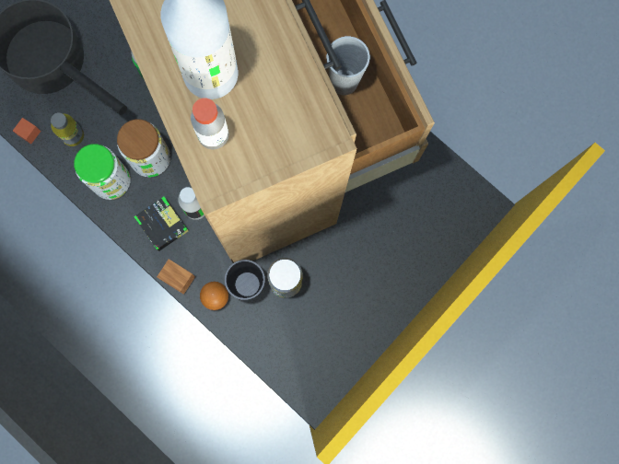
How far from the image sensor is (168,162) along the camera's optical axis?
5.410 feet

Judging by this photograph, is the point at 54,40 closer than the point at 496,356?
Yes

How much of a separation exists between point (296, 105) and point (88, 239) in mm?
1348

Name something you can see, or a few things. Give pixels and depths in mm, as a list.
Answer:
- bottle (66, 129): 1590 mm
- jar (143, 147): 1526 mm
- block (27, 131): 1639 mm
- ball (214, 295): 1565 mm

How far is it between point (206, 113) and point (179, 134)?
11.6 centimetres

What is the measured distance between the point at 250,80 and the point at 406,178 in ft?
2.09

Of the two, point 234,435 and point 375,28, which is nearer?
point 375,28

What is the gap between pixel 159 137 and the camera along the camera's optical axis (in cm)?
154.8

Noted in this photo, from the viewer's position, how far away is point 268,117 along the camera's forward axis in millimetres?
1100

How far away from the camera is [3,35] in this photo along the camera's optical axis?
1.66 metres

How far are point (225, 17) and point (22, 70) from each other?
3.038 ft

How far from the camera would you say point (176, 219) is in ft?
5.31

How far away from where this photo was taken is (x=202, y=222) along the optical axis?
1647 millimetres

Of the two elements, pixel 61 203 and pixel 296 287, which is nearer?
pixel 296 287

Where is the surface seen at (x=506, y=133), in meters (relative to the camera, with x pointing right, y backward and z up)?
(0.577, -2.364, 0.291)

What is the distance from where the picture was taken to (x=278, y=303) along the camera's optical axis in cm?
162.2

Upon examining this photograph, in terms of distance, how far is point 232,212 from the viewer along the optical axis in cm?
113.1

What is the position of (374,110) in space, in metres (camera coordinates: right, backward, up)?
(0.112, -1.388, 0.211)
